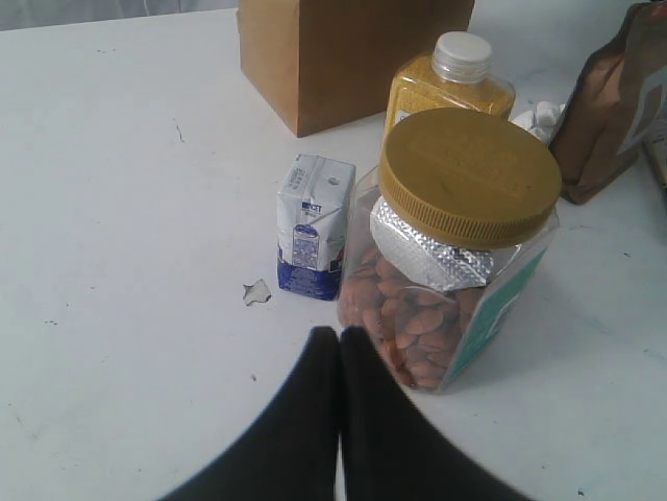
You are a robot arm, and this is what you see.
Quick one: depth of the jar, in inches? Format: JSON

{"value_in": 9.6}

How much further along its pointing direction must the tool tip go to reach the level of the small foil scrap, in inches? Format: JSON

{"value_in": 9.5}

distance from fingertips to the small carton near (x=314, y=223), in inches? Format: JSON

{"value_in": 8.3}

left/right distance from the fingertips to the jar
Measure in inches. Format: JSON Use signs: + is right.

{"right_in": 2.3}

left or right of the jaws: the small foil scrap
Format: JSON

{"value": "left"}

